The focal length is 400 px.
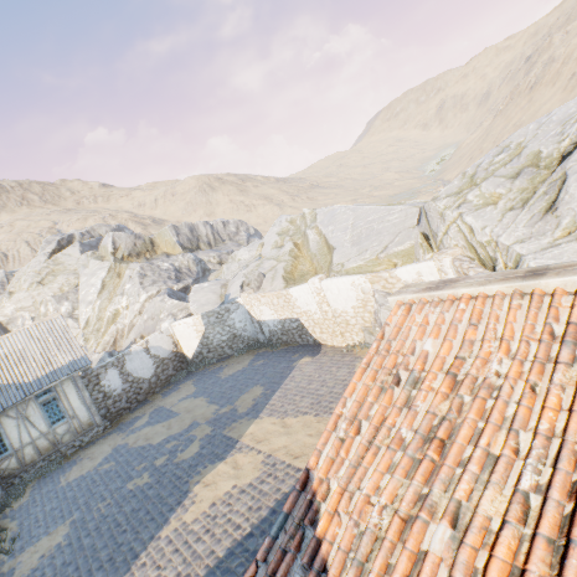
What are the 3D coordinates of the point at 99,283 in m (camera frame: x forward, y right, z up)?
(41.19, -19.93, 0.59)

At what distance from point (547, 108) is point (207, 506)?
2779 inches

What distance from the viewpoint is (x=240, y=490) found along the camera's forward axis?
35.9 feet

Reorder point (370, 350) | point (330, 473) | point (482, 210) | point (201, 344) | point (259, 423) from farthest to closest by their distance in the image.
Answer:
1. point (201, 344)
2. point (259, 423)
3. point (482, 210)
4. point (370, 350)
5. point (330, 473)

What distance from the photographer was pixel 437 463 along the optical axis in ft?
11.0

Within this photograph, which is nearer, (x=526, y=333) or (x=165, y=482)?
(x=526, y=333)

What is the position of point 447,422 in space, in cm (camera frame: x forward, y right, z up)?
(352, 134, -113)

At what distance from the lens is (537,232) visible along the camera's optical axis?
10.5 m

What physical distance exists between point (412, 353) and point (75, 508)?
14.4 metres

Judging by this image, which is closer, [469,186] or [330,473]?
[330,473]

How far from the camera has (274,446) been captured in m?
12.3

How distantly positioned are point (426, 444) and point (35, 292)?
52.1 metres

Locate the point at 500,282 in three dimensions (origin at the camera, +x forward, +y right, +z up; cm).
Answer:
(432, 225, 8)

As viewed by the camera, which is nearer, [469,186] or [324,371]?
[469,186]

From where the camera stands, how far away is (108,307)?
4004 centimetres

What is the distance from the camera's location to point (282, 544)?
147 inches

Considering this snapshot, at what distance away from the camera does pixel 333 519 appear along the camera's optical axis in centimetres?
353

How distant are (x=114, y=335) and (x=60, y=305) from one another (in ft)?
45.5

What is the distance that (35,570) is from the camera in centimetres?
1135

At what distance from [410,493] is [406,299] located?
2.55m

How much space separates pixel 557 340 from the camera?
348cm

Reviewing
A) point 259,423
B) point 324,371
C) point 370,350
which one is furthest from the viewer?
point 324,371

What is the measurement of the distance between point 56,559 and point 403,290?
41.2 ft
